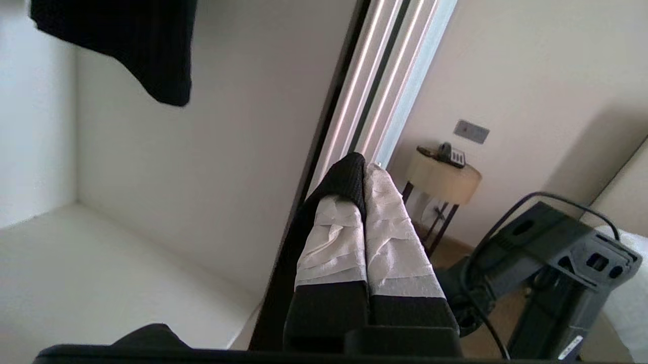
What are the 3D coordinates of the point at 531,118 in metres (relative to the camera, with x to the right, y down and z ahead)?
(1.233, -0.411, 1.943)

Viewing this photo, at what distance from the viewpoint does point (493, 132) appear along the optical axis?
79.98 inches

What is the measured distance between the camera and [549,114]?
190.9 cm

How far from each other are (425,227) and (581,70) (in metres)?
1.276

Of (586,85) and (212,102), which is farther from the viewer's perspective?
(586,85)

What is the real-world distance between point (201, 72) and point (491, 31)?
1.926 metres

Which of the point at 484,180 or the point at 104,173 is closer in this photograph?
the point at 104,173

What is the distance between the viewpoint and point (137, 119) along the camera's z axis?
0.586 metres

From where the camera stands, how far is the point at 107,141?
62.7cm

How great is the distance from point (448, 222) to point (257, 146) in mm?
1737

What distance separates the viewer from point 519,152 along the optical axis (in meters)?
2.022

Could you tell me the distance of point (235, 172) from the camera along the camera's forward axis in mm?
562

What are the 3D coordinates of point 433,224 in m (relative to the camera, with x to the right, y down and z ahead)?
(0.757, 0.261, 2.296)

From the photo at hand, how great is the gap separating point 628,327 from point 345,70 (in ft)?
5.792

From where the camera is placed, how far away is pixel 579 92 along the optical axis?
1.831 metres

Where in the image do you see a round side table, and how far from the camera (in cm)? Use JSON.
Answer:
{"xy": [443, 177], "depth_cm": 184.5}

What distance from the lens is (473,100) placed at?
2.013m

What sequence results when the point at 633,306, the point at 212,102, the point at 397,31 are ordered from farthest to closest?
the point at 633,306 → the point at 212,102 → the point at 397,31
